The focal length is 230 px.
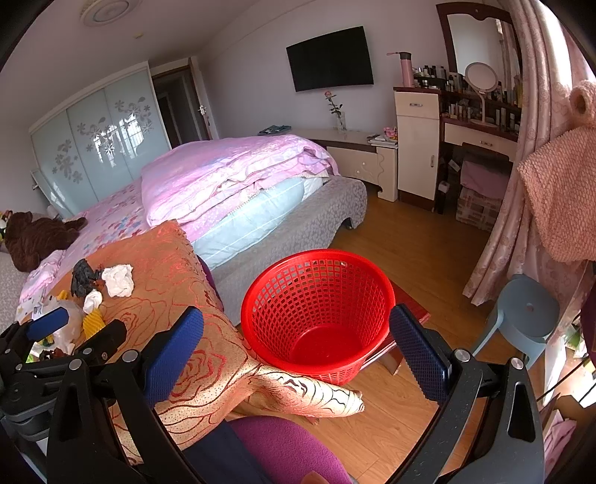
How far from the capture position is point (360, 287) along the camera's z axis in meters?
0.354

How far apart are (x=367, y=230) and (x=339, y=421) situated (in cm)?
100.5

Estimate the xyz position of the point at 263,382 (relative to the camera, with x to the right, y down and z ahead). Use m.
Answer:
(-0.033, 0.141, 0.203)

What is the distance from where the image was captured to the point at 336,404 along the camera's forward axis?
0.261 meters

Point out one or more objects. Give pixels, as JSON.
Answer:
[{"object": "red mesh basket", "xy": [317, 297]}]

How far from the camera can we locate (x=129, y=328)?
23.5 cm

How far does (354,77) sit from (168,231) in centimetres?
182.6

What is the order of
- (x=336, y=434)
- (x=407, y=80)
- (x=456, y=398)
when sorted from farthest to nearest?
(x=407, y=80)
(x=336, y=434)
(x=456, y=398)

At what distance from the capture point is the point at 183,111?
3.204 metres

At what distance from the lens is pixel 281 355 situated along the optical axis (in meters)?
0.357

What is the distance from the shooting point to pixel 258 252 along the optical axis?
89.8 centimetres

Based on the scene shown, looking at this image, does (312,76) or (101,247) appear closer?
(101,247)

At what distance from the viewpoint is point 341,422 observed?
0.545m

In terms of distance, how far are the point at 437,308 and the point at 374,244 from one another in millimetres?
497

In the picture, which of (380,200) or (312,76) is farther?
(312,76)

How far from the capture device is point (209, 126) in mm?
3296

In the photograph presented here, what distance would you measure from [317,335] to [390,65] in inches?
71.54

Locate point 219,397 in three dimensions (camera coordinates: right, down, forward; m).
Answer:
(-0.073, 0.144, 0.174)
